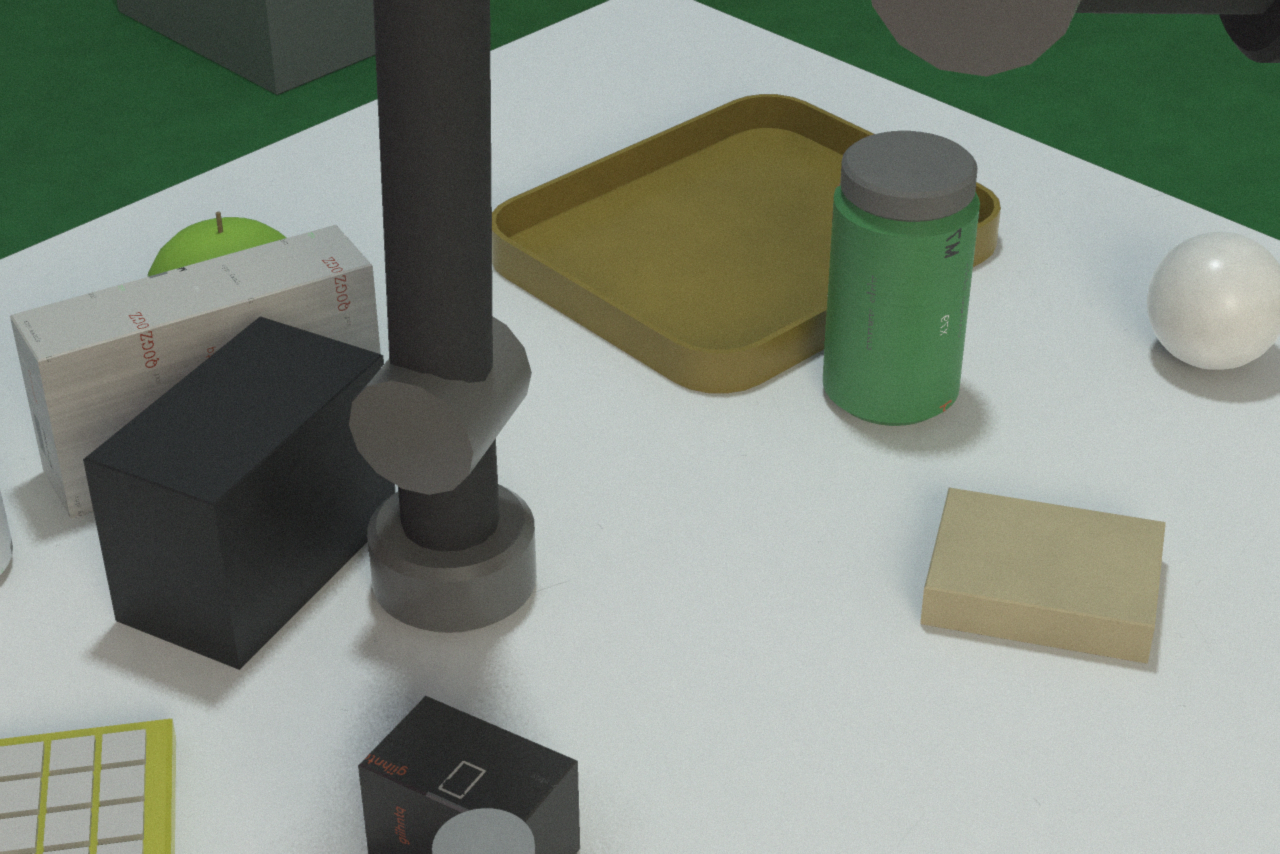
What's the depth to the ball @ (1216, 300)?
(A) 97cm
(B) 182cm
A
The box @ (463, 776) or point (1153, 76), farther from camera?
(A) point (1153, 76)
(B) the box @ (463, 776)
A
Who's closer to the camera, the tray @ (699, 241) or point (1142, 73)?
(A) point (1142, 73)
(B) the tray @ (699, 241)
B
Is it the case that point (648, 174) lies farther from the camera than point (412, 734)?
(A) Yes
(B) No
A
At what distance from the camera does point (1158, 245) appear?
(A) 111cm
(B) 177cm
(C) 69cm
A
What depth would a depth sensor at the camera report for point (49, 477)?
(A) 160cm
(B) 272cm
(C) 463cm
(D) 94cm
D
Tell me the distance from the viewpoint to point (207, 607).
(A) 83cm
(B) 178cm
A
